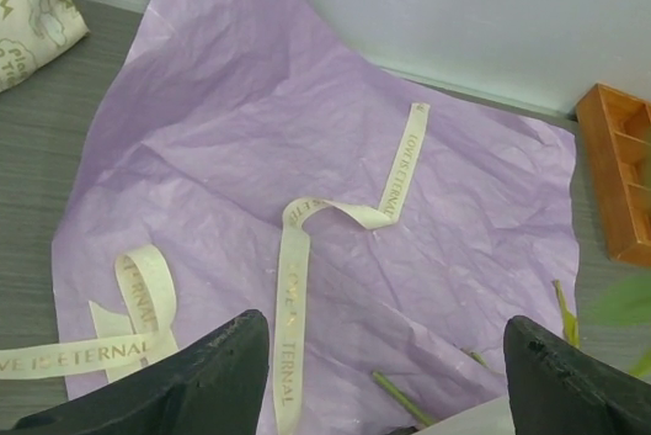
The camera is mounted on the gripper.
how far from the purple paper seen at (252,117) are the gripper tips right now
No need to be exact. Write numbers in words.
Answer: forty-four centimetres
